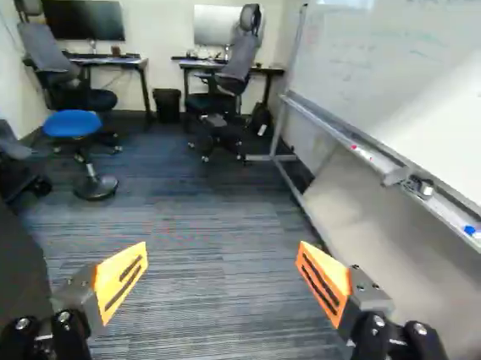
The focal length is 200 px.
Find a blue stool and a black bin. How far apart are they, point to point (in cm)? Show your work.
Blue stool: pixel (68, 126), depth ≈ 120.4 cm
Black bin: pixel (168, 98), depth ≈ 271.8 cm
Offset across the image ≈ 97.5 cm
Depth offset = 271.8 − 120.4 = 151.4 cm
Total distance = √(offset across the image² + depth offset²) = √(97.5² + 151.4²) = 180.1 cm
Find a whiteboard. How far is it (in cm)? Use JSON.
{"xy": [388, 60], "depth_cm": 78.5}
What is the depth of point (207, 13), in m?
2.266
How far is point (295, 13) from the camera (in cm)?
210.7
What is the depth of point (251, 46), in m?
1.699
